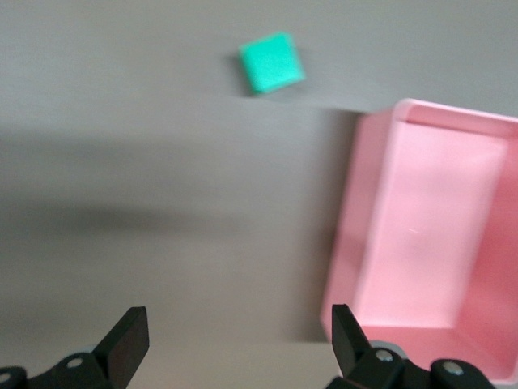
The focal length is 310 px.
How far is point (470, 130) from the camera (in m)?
0.406
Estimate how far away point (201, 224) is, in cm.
39.9
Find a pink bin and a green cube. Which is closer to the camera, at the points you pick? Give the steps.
Pink bin: at (423, 269), depth ≈ 46.3 cm
Green cube: at (272, 65), depth ≈ 32.1 cm
Depths: 32.1 < 46.3
Answer: green cube
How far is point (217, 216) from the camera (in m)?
0.400
